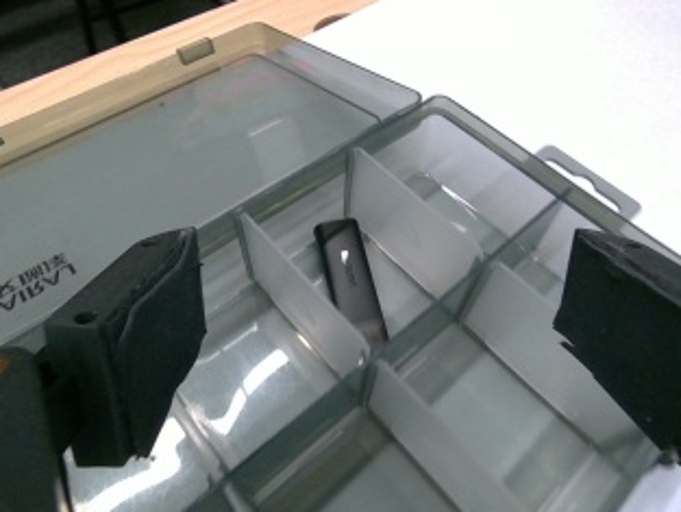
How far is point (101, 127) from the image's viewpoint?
23.6 centimetres

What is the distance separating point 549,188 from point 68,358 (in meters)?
0.16

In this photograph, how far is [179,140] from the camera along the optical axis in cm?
23.2

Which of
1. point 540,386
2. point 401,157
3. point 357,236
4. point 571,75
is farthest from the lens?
point 571,75

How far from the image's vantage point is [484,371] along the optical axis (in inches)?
6.59

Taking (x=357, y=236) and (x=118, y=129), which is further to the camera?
(x=118, y=129)

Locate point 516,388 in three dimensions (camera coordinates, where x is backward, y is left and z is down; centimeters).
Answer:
(-16.5, -6.2, 4.7)

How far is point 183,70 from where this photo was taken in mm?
258

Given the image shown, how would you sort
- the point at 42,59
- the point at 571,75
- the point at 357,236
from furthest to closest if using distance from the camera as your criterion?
the point at 42,59, the point at 571,75, the point at 357,236

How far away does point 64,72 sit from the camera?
0.973 ft

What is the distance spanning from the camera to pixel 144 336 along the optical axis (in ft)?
0.24

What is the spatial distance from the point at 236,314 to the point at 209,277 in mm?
20

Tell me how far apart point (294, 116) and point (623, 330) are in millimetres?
194

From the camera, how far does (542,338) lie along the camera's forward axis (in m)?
0.14

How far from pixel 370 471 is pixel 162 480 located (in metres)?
0.06

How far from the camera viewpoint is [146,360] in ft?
0.25

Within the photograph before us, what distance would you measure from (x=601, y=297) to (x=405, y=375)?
0.09m

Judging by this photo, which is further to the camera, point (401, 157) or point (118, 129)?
point (118, 129)

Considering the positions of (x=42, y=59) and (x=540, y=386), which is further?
(x=42, y=59)

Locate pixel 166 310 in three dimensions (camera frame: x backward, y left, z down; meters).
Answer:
(-0.082, 0.030, 0.009)

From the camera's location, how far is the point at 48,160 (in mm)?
222

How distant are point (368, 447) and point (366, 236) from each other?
8.4 cm

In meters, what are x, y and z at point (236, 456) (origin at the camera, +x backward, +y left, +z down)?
(-0.151, 0.033, 0.064)
